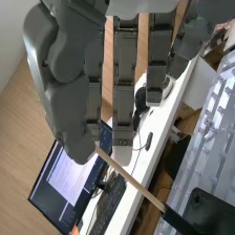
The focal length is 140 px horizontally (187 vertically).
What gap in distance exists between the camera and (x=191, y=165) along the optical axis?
21.1cm

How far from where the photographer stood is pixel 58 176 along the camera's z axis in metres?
0.843

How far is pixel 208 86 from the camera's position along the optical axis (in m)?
0.578

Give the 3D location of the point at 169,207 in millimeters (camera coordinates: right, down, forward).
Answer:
(50, 67, 140)

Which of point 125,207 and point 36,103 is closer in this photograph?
point 125,207

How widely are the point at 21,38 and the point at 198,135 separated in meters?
2.689

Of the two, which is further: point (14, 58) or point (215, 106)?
point (14, 58)

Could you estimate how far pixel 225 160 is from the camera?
17.4 cm

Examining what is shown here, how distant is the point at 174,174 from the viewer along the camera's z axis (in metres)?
0.796

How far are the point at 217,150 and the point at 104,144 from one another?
69.1 cm

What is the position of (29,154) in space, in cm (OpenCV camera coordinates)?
(-145.0, 46.4, 232.2)

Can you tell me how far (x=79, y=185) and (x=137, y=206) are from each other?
45.4 centimetres

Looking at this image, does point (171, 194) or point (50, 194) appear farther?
point (50, 194)

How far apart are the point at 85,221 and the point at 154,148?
2.815 feet

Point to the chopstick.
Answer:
[131, 179]

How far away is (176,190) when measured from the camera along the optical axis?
0.213 metres

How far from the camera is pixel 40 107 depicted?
2.422 metres

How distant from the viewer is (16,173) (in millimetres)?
2272
